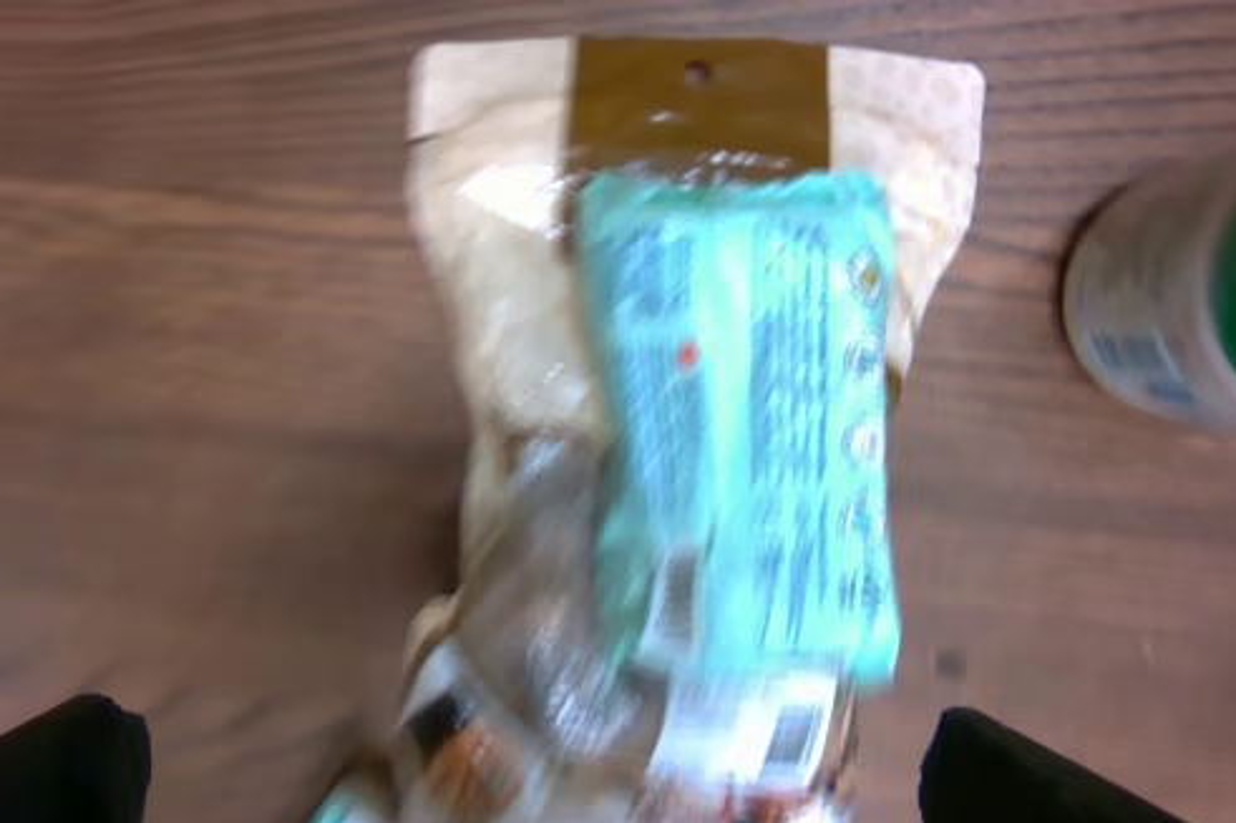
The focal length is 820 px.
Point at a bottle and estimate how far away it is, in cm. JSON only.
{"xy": [1196, 273], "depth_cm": 17.0}
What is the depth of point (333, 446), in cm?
25.6
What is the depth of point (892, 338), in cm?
21.1
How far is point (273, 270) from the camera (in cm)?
24.9
